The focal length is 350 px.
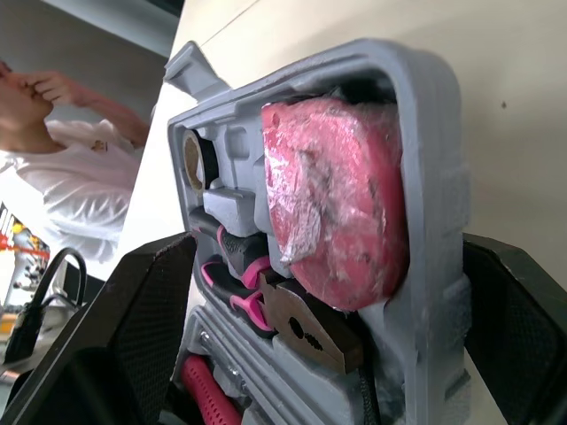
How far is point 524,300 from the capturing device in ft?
0.20

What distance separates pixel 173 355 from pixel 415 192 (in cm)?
6.3

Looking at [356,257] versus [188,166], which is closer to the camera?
[356,257]

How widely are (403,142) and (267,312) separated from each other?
97 mm

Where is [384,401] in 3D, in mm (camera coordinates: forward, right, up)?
(100, 30, -55)

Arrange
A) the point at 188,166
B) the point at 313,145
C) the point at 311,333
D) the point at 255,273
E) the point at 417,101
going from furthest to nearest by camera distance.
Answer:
the point at 188,166, the point at 255,273, the point at 311,333, the point at 313,145, the point at 417,101

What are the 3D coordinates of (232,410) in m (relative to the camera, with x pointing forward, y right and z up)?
(0.196, -0.028, -0.112)

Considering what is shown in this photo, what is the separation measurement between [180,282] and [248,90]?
0.213 feet

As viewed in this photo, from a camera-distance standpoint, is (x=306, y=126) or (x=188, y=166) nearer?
(x=306, y=126)

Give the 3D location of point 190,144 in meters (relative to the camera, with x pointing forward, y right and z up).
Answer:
(0.190, -0.051, 0.038)

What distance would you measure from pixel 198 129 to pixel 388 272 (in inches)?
5.46

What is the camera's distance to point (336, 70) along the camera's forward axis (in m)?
0.07

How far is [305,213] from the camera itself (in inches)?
3.33

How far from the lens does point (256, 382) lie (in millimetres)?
166

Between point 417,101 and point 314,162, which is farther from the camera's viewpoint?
point 314,162

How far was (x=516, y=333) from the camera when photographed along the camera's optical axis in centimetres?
6.5

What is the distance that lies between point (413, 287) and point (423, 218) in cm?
1.5

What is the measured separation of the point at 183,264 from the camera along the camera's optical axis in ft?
0.29

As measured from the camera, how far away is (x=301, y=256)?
0.09 metres

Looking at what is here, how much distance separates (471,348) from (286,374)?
85 millimetres

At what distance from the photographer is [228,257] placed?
162 mm

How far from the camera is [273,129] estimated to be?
0.308 feet

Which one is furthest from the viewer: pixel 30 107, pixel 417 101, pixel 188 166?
pixel 30 107
